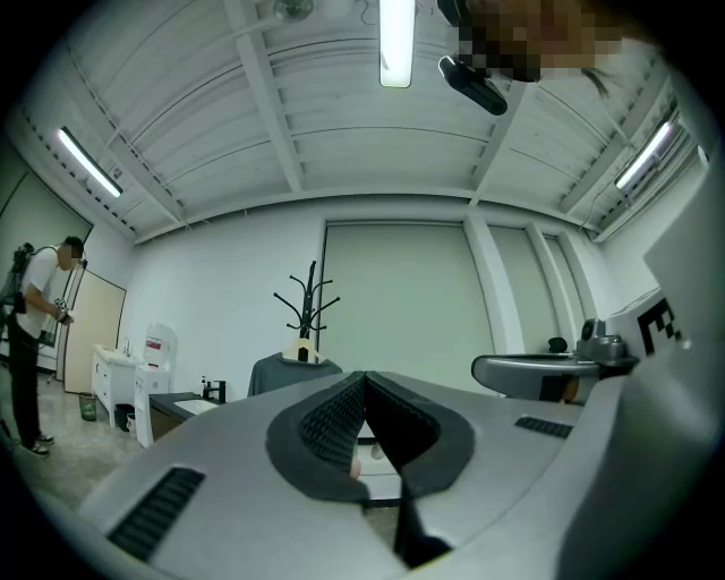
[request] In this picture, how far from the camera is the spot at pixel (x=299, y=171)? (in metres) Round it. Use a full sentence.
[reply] The camera sees the spot at pixel (x=299, y=171) at a depth of 1.44 m.
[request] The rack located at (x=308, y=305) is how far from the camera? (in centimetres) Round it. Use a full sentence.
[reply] The estimated depth of the rack located at (x=308, y=305) from the camera is 96 cm.
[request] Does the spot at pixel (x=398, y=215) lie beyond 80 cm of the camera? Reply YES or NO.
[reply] YES.
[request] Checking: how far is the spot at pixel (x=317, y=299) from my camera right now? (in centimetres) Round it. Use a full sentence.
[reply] From the lens, the spot at pixel (x=317, y=299) is about 145 cm away.
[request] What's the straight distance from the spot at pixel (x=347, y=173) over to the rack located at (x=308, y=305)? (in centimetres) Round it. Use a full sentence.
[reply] The distance separating the spot at pixel (x=347, y=173) and the rack located at (x=308, y=305) is roughly 145 cm.
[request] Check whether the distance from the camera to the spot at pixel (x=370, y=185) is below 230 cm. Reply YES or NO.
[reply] YES.
